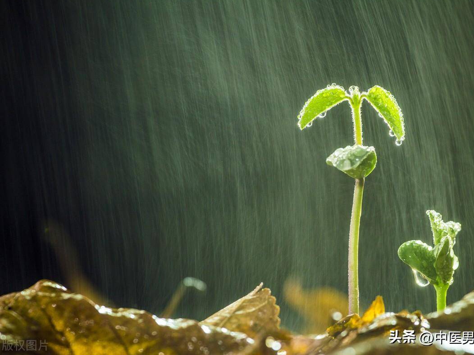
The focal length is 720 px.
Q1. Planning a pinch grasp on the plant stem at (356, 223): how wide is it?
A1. ~0.4 cm

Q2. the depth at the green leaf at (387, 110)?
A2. ~28.5 cm

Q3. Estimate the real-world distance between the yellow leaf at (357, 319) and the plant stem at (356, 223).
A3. ~5.3 cm

